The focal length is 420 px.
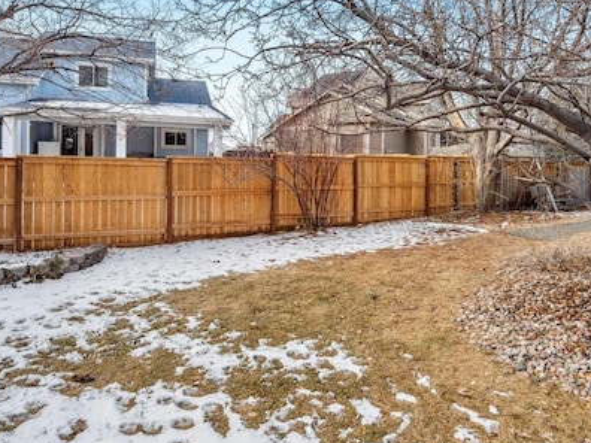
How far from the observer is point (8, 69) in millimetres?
5453

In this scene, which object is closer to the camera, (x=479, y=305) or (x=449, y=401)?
(x=449, y=401)

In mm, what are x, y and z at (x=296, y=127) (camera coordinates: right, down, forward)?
(36, -1962, 8606)

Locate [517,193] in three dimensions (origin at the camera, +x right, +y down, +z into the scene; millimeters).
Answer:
(6859, -889, 12607)

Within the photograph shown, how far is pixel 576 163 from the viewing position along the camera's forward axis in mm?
11943

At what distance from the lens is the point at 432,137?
1706 cm

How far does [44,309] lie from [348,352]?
316 cm

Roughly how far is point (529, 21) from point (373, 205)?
7753mm

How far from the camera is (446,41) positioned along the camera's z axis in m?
2.82

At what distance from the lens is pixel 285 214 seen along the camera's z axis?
9.44 metres

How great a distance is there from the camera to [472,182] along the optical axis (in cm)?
1238

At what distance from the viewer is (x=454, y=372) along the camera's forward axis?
3.07 m

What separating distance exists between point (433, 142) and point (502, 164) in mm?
5745

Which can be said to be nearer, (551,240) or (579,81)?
(579,81)

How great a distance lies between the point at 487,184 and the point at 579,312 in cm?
844

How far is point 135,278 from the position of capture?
571 cm

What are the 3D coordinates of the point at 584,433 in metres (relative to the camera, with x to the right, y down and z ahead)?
(1.60, 1.16, 2.35)

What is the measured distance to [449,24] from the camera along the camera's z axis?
10.0 feet

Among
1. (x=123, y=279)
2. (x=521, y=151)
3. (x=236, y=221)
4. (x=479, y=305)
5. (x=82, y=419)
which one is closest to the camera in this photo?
(x=82, y=419)

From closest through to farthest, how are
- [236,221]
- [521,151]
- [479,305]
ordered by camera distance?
[479,305]
[236,221]
[521,151]

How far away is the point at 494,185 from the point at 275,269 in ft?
29.2

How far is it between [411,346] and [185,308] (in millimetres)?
2311
